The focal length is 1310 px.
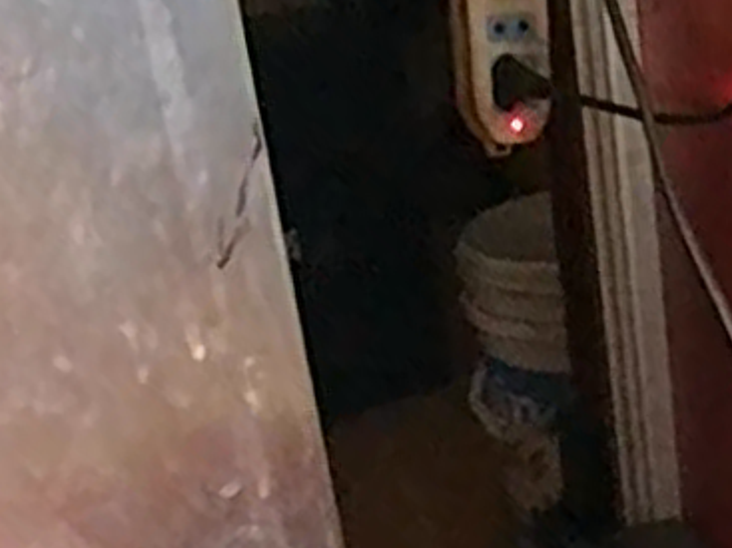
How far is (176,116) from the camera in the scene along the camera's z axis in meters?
0.41

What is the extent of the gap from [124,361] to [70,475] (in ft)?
0.14

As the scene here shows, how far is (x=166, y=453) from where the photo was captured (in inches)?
17.61

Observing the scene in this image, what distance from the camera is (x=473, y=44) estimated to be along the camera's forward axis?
0.81 m

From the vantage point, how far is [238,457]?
45.2cm

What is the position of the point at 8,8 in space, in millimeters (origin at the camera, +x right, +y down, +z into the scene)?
(-97, -74, 399)

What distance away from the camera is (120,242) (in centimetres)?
42.4

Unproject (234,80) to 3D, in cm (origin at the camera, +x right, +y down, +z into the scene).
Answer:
(-3.8, -5.8, 41.4)

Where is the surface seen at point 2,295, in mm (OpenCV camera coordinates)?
(-105, 7, 422)

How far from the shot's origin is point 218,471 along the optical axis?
0.45 metres

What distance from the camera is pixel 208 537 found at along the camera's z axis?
45.8cm

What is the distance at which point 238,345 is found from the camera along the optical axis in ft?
1.44

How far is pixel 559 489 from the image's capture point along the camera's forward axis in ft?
3.66
